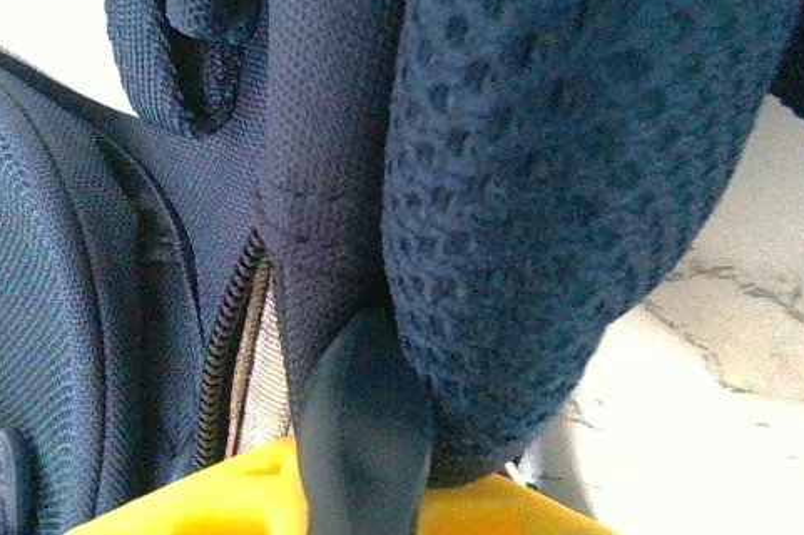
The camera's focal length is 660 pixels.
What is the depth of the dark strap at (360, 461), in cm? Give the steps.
Actual size ≈ 1.3 cm
Endpoints: (300, 461), (430, 461)
Apparent size = 430 - 300 = 130 px
Depth = focal length · actual size / apparent size = 660 · 1.3 / 130 = 6.6 cm
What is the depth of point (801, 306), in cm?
8.4
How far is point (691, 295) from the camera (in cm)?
9.4
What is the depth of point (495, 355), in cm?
6.7
